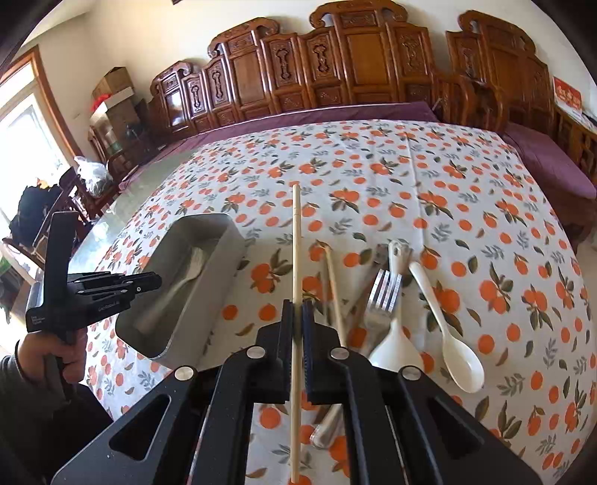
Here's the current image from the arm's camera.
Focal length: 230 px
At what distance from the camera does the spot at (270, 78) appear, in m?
1.056m.
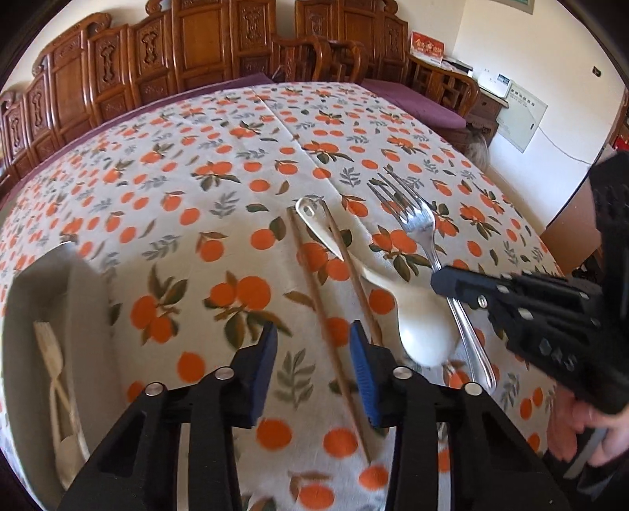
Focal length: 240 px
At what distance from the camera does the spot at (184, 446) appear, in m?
0.104m.
